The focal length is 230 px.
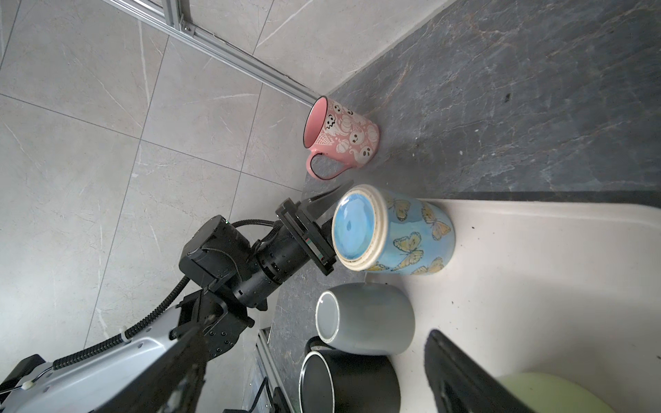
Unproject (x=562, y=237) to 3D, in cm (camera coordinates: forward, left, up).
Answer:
(18.6, -19.8, -2.3)

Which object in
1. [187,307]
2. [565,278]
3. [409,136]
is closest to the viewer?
[565,278]

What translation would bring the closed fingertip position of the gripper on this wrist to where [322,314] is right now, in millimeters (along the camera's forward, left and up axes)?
(187, -9, -72)

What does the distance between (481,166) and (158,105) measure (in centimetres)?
71.0

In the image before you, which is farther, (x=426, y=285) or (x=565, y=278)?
(x=426, y=285)

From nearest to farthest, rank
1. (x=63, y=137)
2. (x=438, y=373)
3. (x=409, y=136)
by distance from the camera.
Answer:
(x=438, y=373) < (x=409, y=136) < (x=63, y=137)

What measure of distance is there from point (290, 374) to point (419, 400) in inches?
13.59

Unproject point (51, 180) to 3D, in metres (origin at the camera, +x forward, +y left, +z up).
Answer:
(0.517, 0.590, 0.055)

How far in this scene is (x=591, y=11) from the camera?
0.205 m

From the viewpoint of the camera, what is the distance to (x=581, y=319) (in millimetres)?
168

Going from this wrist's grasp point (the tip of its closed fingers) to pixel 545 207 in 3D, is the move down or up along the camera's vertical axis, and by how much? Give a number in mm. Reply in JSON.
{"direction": "up", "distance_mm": 50}

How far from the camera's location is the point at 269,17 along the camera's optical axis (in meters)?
0.510

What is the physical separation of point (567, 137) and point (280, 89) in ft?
2.252

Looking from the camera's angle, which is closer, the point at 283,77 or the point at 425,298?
the point at 425,298

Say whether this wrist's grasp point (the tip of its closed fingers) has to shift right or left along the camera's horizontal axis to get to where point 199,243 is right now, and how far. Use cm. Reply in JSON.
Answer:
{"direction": "left", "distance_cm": 12.8}

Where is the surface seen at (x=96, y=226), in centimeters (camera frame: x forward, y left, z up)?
(55.6, 52.5, -4.5)

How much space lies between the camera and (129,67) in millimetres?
570

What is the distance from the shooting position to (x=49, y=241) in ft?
1.708

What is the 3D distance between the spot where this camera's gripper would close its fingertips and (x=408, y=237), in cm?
16.5

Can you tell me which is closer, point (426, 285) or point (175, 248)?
point (426, 285)

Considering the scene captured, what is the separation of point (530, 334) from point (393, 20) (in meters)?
0.497

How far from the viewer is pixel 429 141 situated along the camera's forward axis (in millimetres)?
326

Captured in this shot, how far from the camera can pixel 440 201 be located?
281 mm

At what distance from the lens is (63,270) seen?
1.751ft

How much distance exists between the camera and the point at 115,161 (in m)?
0.566

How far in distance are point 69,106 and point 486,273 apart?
2.726 feet

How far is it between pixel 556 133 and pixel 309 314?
1.540ft
